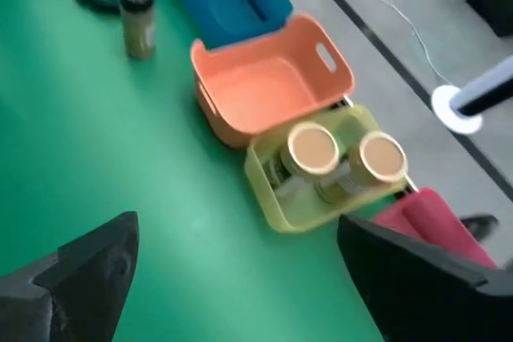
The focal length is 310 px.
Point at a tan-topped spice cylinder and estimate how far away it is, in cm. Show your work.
Pixel: (372, 166)
Edges: (352, 148), (367, 191)
Apparent size = sqrt((367 - 352)^2 + (191 - 148)^2) = 46 px
True size: about 5.5 cm
Distance from the camera = focal length * true size / apparent size = 310 * 5.5 / 46 = 37.1 cm
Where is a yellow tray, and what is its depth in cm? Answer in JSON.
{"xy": [298, 213], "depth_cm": 42.3}
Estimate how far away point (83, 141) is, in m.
0.410
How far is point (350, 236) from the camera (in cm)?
9.9
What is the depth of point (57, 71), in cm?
43.8
